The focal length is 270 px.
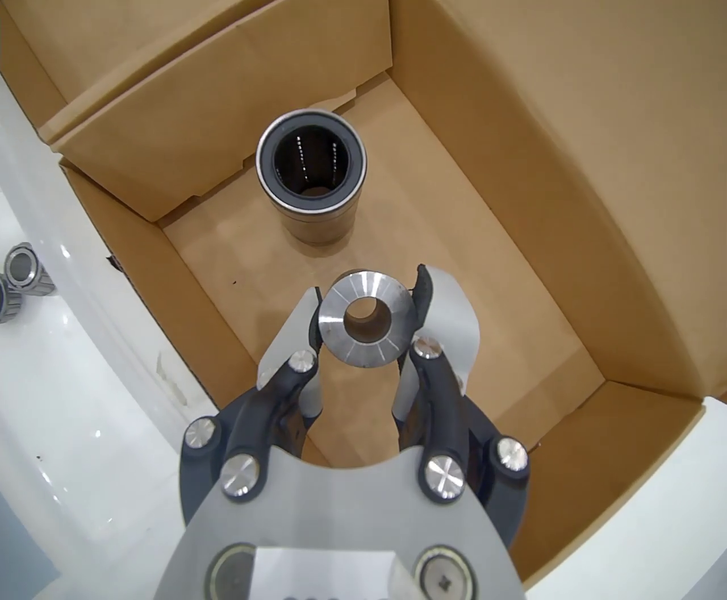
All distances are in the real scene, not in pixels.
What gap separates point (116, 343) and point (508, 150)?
0.282 meters

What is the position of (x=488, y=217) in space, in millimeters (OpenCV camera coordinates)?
(95, -50, 190)

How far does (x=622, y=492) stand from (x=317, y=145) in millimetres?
239

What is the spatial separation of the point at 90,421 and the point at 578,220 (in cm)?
33.7

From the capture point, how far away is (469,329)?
0.092 m

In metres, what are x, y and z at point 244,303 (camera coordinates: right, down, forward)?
(-0.076, 0.011, 0.185)

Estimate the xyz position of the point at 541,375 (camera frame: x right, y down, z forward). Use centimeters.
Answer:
(13.4, 6.2, 18.8)

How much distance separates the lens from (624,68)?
10.6 cm

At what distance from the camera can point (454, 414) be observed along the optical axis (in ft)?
0.223

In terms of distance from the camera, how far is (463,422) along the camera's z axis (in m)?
0.067

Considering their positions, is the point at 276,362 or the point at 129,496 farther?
the point at 129,496

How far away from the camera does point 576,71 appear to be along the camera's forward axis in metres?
0.114

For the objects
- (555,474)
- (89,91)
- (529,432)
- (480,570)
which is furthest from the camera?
(529,432)

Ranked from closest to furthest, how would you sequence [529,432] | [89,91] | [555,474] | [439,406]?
[439,406] < [89,91] < [555,474] < [529,432]

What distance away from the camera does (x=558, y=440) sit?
0.584 ft

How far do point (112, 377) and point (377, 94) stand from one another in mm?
275

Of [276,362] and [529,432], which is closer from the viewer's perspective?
[276,362]

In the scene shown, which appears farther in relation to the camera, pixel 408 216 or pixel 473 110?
pixel 408 216

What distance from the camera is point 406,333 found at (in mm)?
108

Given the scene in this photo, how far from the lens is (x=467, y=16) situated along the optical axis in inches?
4.91

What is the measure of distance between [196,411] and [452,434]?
0.610 feet

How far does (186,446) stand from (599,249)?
19.8cm

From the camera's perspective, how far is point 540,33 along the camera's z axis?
0.115 meters
